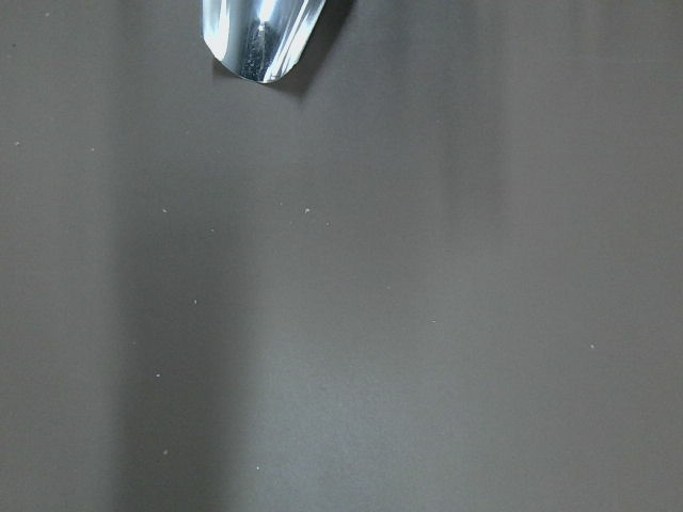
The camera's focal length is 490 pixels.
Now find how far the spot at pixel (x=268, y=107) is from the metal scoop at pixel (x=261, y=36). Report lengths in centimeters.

4.7

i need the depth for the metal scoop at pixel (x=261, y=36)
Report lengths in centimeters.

33.8

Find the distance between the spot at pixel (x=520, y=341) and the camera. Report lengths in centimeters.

35.5

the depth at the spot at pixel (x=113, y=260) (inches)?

14.0

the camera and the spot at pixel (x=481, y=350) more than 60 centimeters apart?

No

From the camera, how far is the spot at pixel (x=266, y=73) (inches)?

13.6

